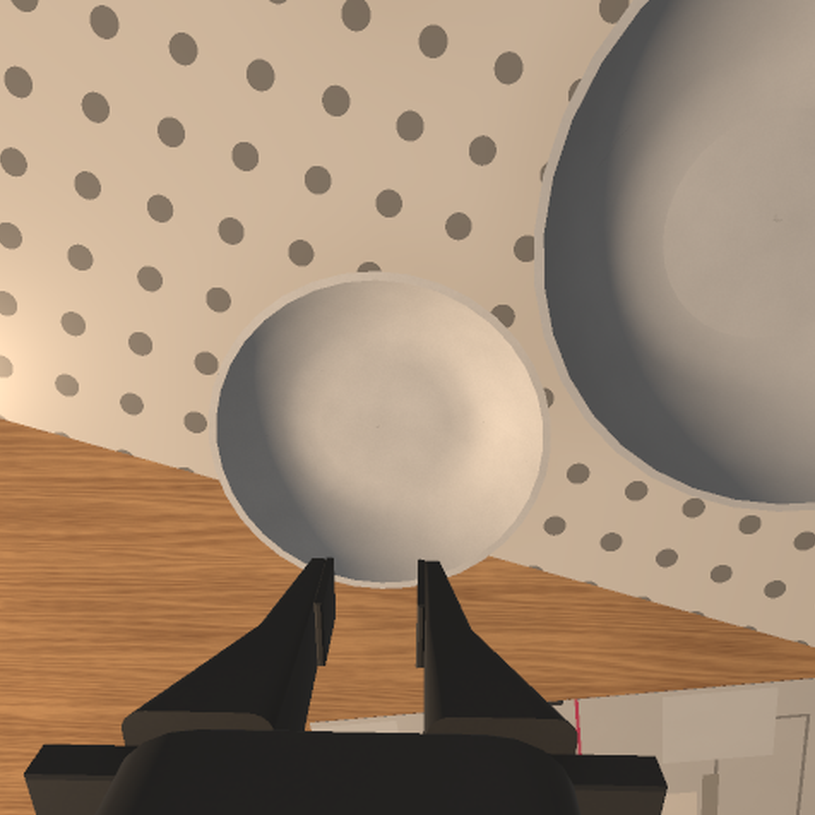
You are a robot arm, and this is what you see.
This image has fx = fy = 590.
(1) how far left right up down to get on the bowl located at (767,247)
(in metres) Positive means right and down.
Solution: (0.138, -0.071)
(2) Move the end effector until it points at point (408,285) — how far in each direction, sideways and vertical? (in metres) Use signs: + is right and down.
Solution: (0.006, -0.060)
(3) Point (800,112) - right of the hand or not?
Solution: yep
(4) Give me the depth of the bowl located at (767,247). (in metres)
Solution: 0.217
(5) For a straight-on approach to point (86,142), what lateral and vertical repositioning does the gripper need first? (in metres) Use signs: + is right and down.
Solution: (-0.111, -0.107)
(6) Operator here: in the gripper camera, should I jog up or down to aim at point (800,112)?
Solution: up
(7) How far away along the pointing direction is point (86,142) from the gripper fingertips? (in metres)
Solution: 0.115
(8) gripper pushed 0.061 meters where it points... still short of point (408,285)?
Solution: yep
